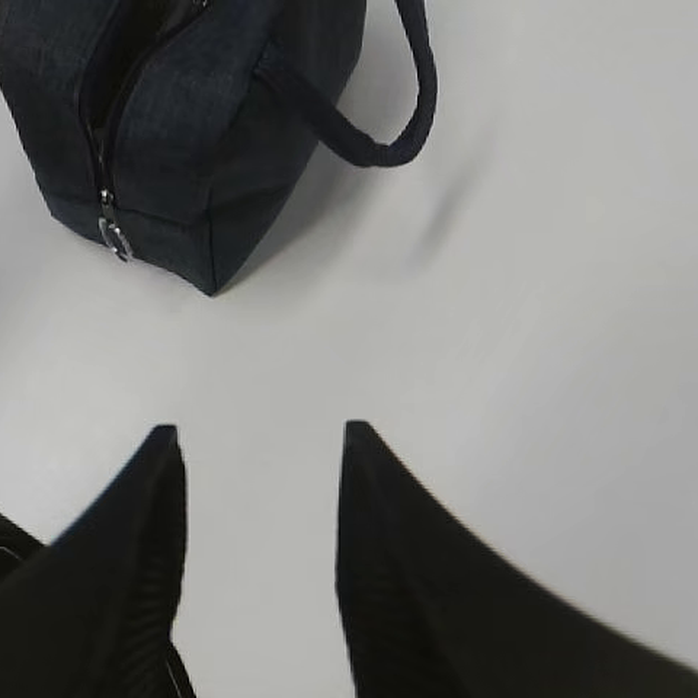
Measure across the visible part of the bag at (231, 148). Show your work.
True size ≈ 19.9 cm
Edge pixels: (23, 148), (420, 148)
Size in the image = 420 - 23 = 397 px
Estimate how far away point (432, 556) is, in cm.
7.9
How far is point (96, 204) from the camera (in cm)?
38.6
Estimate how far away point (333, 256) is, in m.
0.472
